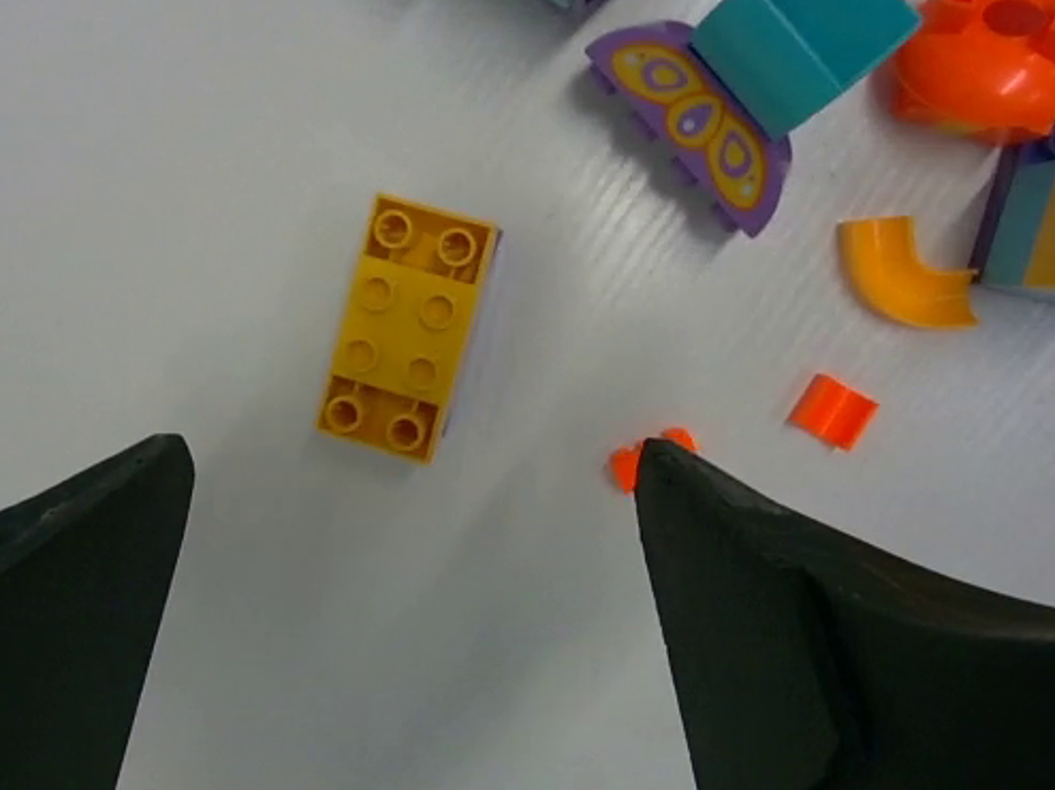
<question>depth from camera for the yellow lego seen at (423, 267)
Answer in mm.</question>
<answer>212 millimetres.</answer>
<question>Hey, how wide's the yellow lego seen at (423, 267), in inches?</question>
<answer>1.2 inches.</answer>
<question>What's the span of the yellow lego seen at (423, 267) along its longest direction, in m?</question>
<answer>0.062 metres.</answer>
